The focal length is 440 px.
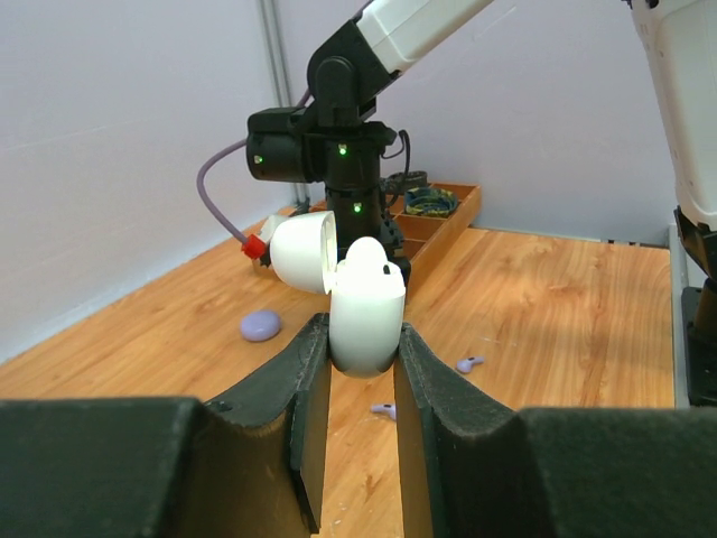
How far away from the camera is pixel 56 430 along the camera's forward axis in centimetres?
3.2

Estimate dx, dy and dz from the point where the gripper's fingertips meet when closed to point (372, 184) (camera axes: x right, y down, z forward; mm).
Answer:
(8, -104, 273)

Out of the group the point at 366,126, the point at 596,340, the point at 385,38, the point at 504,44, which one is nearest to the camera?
the point at 385,38

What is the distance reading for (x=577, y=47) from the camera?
64.8 centimetres

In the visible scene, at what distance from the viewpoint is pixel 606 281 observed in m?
0.56

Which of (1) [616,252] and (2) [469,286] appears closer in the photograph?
(2) [469,286]

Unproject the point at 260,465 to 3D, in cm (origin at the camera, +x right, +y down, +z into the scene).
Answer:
(-1.2, 2.3, 5.1)

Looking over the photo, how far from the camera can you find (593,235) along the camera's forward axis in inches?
29.81

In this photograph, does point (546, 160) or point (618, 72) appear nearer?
point (618, 72)

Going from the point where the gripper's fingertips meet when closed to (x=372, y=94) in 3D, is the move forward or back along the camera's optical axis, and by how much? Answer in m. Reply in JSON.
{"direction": "forward", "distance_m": 0.219}

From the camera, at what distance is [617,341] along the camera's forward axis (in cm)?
45.9

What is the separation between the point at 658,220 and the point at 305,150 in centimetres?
60.1

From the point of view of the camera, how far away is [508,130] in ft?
2.46

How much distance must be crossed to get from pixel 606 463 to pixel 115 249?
2.521ft

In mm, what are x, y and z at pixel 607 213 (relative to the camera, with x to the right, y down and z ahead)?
(407, -100, 729)

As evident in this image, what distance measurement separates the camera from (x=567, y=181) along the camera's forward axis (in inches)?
29.08

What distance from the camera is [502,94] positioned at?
2.388ft

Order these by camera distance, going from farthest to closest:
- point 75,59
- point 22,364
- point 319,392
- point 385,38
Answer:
point 75,59 → point 22,364 → point 385,38 → point 319,392

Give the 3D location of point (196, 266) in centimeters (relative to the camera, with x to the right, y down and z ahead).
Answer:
(-28.7, -1.1, 74.2)

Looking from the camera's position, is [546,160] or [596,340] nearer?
[596,340]

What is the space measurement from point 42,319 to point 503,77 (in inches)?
31.11

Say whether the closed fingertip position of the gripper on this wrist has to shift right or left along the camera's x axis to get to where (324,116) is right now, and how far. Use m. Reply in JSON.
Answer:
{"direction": "left", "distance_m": 0.035}

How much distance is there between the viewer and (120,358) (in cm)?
52.6

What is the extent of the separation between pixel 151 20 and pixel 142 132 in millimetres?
170

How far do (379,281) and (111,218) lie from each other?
682 mm

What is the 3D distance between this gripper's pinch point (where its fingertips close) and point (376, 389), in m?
0.30

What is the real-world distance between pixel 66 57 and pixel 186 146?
212mm
